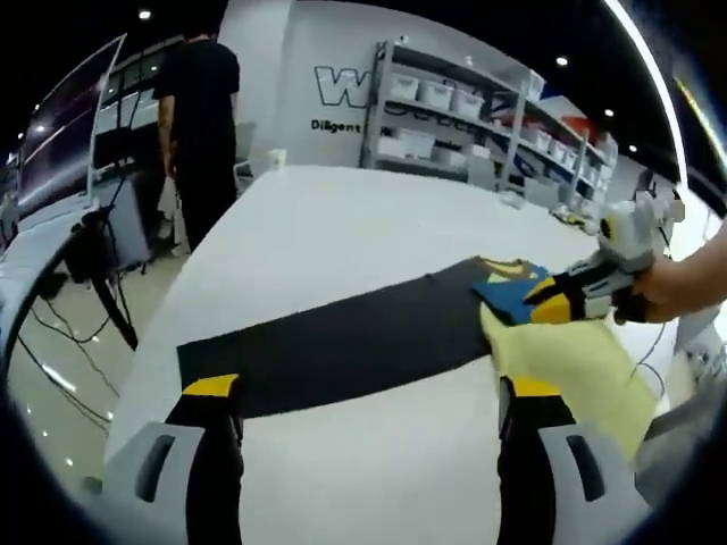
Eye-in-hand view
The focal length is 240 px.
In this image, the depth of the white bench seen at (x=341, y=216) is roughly 49.3 cm.
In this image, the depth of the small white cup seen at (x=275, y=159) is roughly 75.4 cm.
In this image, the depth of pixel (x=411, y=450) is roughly 14.5 cm.
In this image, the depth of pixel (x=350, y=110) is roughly 214.8 cm.
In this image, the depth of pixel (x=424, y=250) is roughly 41.5 cm.
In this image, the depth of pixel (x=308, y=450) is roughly 13.6 cm.
